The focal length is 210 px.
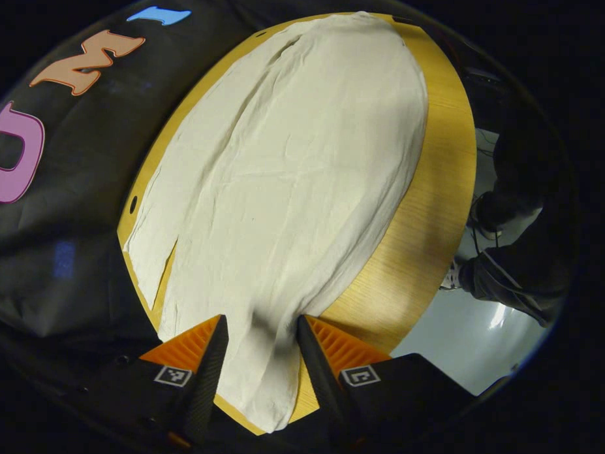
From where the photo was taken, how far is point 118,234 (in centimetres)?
46.3

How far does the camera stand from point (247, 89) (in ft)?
0.802

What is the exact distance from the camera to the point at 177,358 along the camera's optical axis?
2.71 inches

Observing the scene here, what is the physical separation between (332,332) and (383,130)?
165mm

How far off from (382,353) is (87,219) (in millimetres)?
706

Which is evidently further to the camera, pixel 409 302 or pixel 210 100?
pixel 210 100

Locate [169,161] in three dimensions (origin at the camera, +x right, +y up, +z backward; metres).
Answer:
(-0.265, 0.157, -0.344)

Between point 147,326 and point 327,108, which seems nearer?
point 327,108

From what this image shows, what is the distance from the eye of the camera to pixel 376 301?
0.396ft

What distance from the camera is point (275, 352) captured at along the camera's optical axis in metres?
0.137

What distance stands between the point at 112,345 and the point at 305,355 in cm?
75.4

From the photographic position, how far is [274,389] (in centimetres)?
12.6

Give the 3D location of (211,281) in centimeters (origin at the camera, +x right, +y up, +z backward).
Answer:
(-9.4, -6.5, -19.5)

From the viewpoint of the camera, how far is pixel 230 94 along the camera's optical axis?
0.286 metres

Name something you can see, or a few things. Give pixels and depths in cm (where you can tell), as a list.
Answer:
- wooden table (436,209): 11.5 cm
- black cloth wall (64,209)
- slit (162,274): 25.5 cm
- pale floor (468,340)

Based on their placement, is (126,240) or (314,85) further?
(126,240)

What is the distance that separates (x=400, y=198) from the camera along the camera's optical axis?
128mm

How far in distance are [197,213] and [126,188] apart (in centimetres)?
48.2
